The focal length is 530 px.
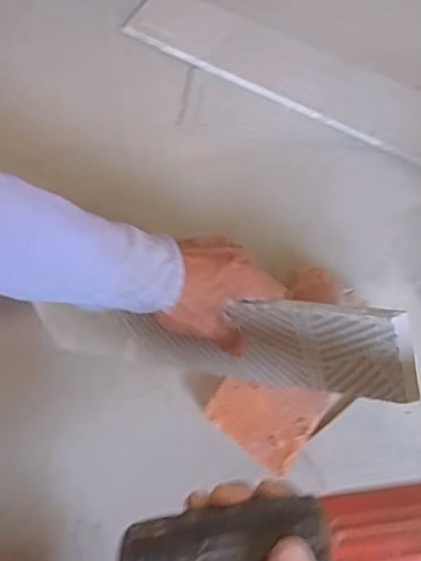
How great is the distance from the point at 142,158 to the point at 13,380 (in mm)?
289

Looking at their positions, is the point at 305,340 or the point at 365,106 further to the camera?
the point at 365,106

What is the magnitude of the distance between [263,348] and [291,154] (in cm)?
28.6

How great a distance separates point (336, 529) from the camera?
28.1 cm

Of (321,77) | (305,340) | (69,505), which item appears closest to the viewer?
(305,340)

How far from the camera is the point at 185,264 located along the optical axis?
415 millimetres

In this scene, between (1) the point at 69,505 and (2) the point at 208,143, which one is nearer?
(1) the point at 69,505

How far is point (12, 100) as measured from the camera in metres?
0.72

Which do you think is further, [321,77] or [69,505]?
[321,77]

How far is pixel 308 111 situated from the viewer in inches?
25.77

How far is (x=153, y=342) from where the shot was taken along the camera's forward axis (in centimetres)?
54.4

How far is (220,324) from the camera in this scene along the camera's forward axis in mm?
438

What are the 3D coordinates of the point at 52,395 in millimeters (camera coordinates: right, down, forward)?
(-161, 111, 628)

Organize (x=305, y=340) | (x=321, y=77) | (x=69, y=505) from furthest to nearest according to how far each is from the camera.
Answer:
(x=321, y=77) → (x=69, y=505) → (x=305, y=340)

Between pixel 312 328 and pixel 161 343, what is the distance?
169mm

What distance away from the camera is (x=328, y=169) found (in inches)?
25.24

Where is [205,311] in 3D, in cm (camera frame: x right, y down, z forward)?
(-0.1, 1.9, 42.2)

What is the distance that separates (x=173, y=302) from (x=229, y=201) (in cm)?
27.4

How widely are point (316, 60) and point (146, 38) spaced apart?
24.1 centimetres

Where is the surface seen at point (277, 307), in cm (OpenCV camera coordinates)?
(5.5, 1.7, 43.5)

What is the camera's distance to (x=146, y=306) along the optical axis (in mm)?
415

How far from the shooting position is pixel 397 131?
62.2cm

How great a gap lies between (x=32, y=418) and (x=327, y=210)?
1.286ft
